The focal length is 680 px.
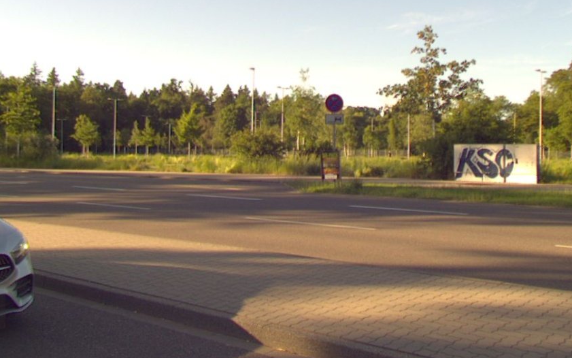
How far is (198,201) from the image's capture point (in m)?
18.1

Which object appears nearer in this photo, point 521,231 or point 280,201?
point 521,231

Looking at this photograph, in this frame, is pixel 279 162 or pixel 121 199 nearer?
pixel 121 199

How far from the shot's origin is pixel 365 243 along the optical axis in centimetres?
978

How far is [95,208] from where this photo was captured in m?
16.3

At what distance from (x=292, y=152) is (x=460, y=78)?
9.90 m

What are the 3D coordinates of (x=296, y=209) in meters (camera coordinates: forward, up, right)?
(15.53, -0.66, 0.25)

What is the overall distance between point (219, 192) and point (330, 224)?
33.6ft

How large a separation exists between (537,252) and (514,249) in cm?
31

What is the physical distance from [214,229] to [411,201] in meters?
8.48

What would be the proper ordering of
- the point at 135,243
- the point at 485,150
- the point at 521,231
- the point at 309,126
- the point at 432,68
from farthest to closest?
1. the point at 309,126
2. the point at 432,68
3. the point at 485,150
4. the point at 521,231
5. the point at 135,243

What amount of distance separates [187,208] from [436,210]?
19.0 feet

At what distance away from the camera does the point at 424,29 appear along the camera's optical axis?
28.6m

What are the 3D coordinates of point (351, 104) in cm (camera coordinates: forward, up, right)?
(2164, 233, 209)

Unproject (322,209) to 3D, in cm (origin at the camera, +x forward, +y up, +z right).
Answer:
(1556, -67, 82)

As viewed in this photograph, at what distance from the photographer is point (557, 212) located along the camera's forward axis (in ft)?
50.1

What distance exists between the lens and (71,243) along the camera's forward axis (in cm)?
889

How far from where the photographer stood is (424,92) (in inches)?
1139

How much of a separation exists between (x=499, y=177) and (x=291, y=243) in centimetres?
1762

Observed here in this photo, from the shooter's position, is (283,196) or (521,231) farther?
(283,196)

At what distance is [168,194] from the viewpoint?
2073 cm

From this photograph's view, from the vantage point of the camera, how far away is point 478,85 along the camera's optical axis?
1134 inches

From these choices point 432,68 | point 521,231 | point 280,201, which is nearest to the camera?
point 521,231
